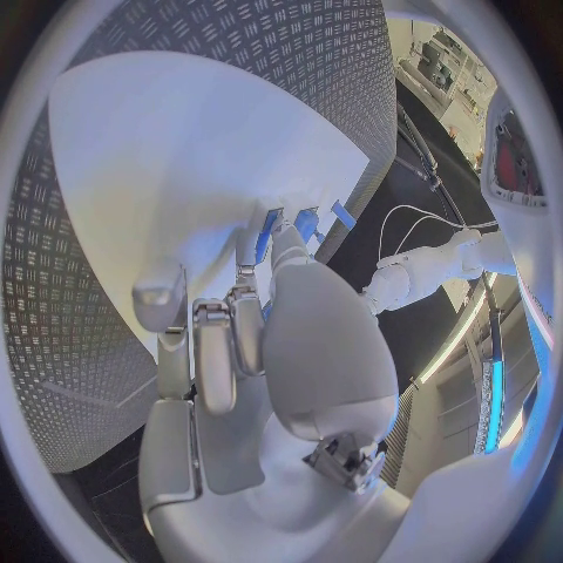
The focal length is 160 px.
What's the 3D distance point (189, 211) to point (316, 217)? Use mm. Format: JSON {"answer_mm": 116}
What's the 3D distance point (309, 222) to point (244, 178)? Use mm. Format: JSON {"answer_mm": 72}
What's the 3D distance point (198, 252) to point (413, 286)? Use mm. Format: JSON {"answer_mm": 443}
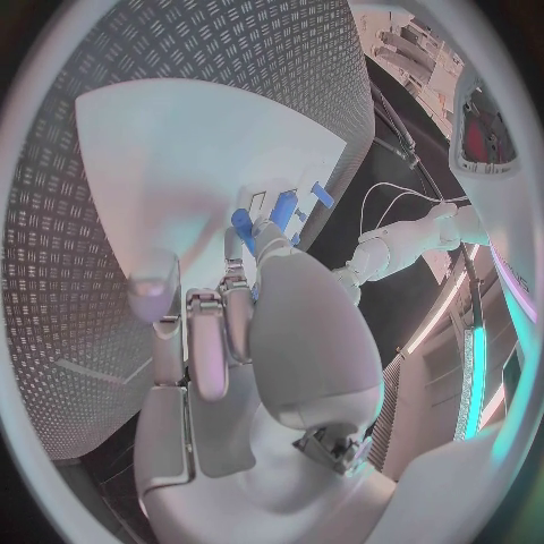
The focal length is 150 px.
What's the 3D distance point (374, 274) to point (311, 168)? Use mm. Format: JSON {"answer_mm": 276}
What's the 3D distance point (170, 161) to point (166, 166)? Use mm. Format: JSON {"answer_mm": 3}
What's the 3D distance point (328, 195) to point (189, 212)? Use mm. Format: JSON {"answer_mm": 224}
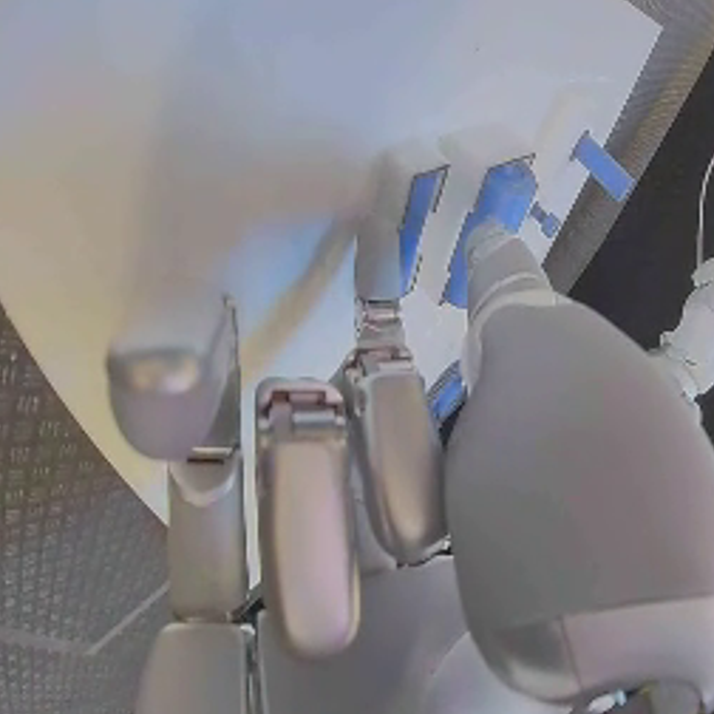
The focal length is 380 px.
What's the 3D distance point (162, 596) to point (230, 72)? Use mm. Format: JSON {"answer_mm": 256}
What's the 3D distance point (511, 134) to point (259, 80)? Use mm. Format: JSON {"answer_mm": 131}
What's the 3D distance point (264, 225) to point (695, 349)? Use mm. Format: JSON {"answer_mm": 369}
